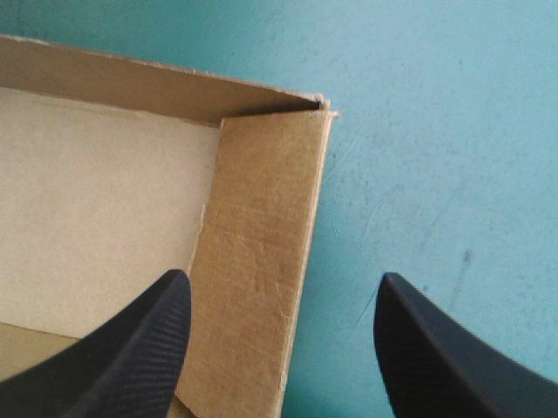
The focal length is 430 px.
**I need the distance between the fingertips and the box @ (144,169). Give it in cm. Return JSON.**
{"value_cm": 22.9}

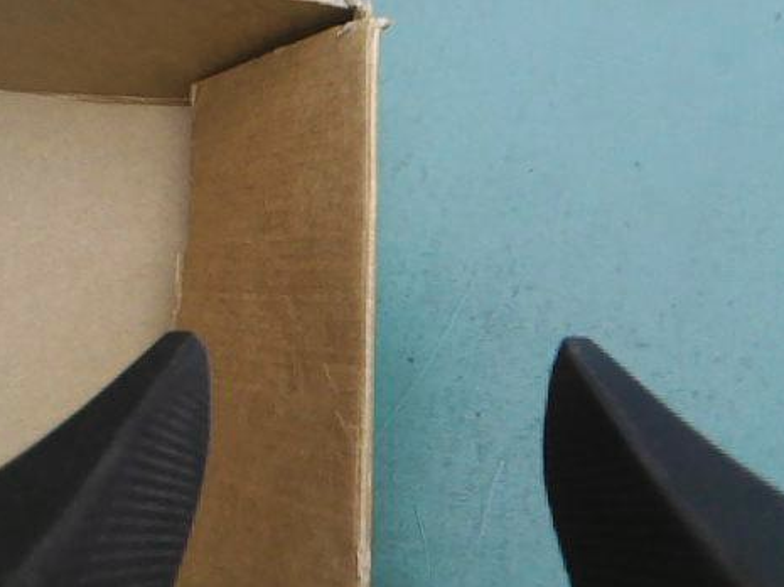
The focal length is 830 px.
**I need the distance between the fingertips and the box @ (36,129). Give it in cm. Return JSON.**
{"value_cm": 23.7}

